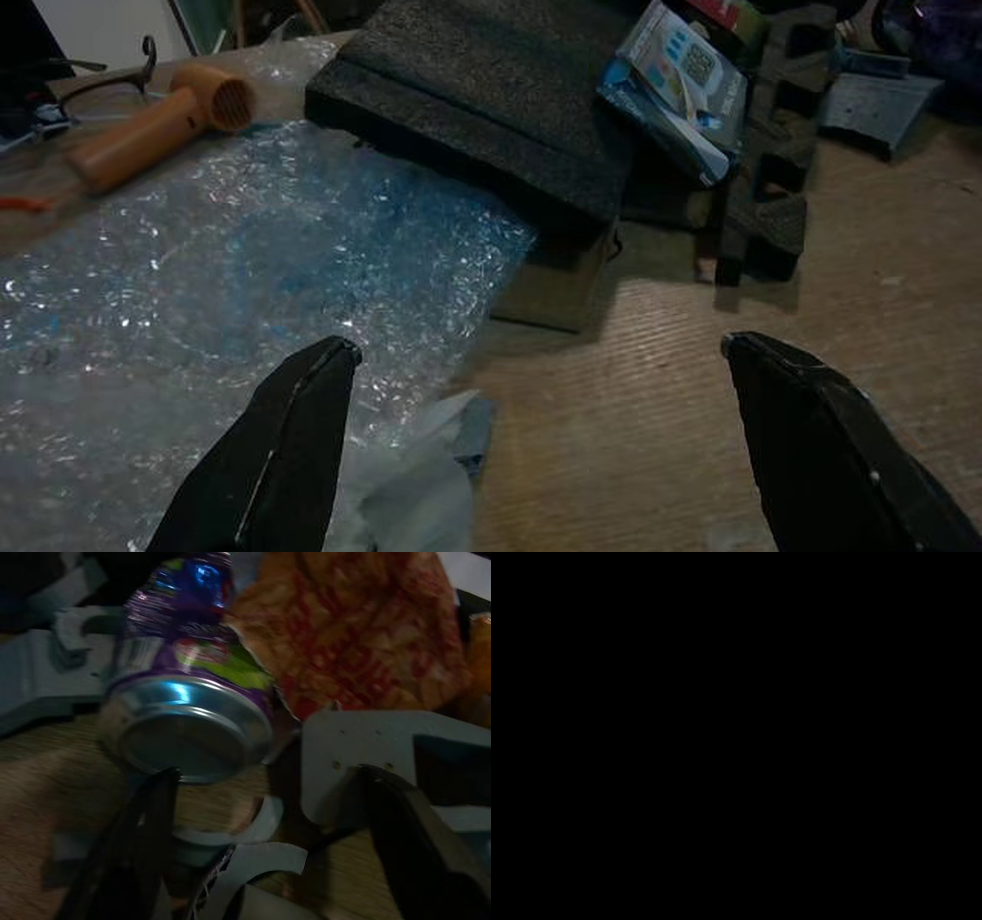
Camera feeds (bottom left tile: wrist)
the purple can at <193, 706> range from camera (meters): 0.089
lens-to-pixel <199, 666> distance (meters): 0.094
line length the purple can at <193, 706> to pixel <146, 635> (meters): 0.032
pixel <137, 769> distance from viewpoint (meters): 0.106
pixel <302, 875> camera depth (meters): 0.121
